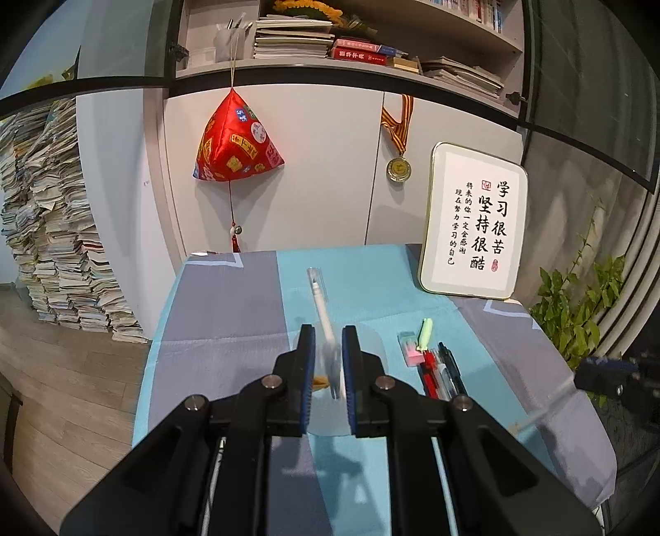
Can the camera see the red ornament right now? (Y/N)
Y.
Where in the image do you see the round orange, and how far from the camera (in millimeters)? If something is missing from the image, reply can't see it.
can't see it
